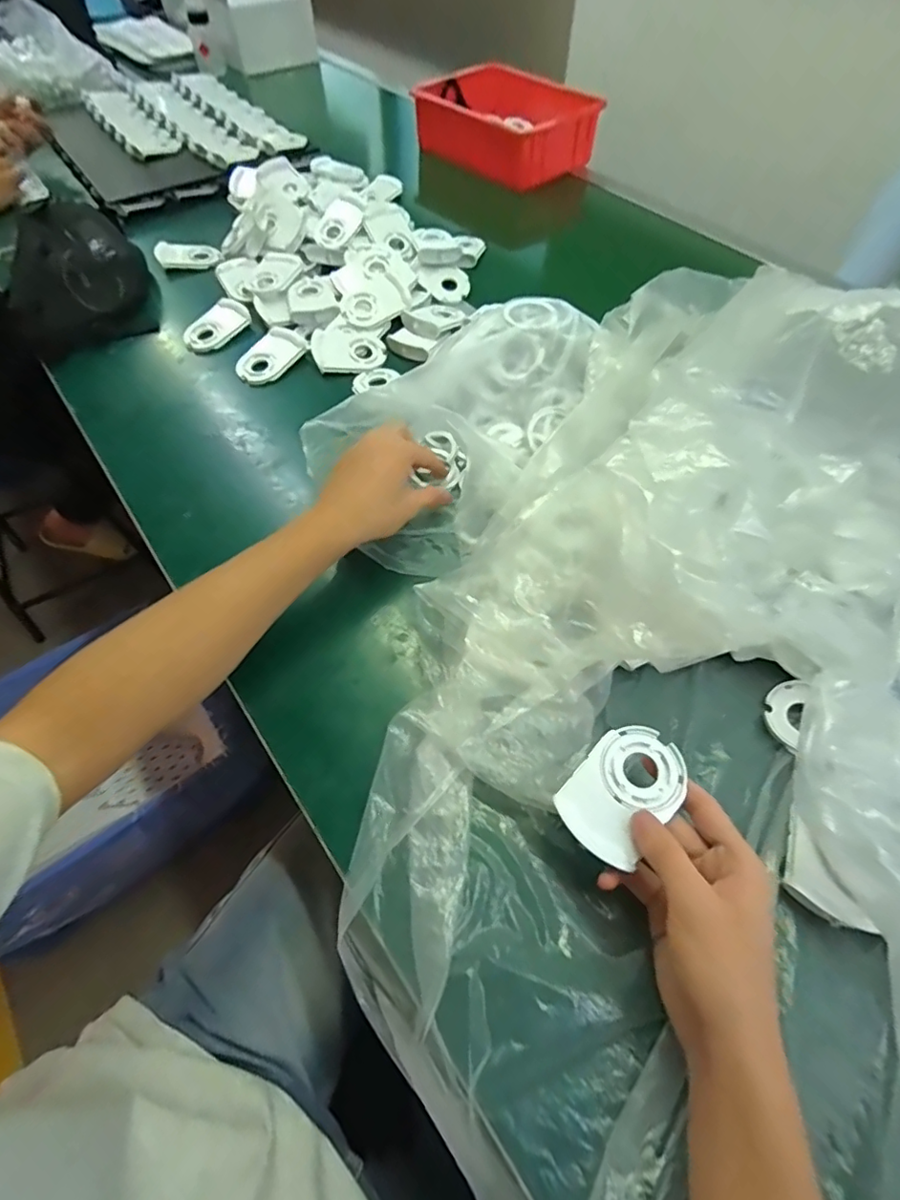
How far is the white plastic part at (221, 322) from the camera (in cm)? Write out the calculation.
Opposite edges: (190, 351), (243, 304)
Physical size ~ 8.6 cm
Size in the image = sqrt((243 - 190)**2 + (351 - 304)**2) = 71 px
Focal length ~ 540 px
Depth = focal length * physical size / size in the image = 540 * 8.6 / 71 = 65.4 cm
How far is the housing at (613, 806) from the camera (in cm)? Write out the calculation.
Opposite edges: (673, 743), (589, 852)
Physical size ~ 8.4 cm
Size in the image = sqrt((673 - 589)**2 + (852 - 743)**2) = 138 px
Depth = focal length * physical size / size in the image = 540 * 8.4 / 138 = 32.9 cm
